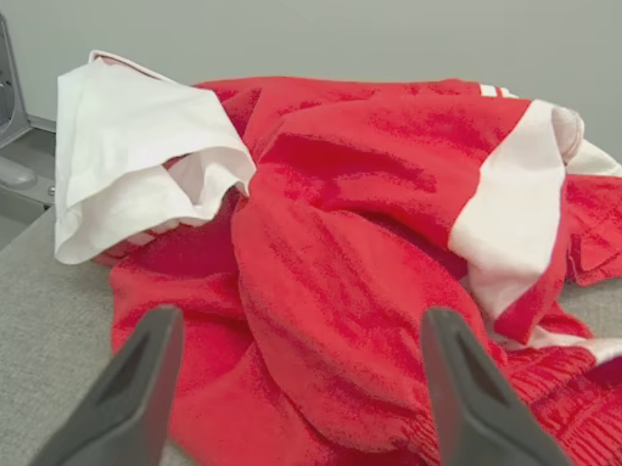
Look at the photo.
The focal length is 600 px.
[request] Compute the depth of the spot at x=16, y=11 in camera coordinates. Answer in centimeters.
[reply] Its depth is about 83.9cm.
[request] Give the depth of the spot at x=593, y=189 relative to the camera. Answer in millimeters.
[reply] Looks like 324mm.
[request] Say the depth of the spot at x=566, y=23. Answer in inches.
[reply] It's roughly 25.9in from the lens.
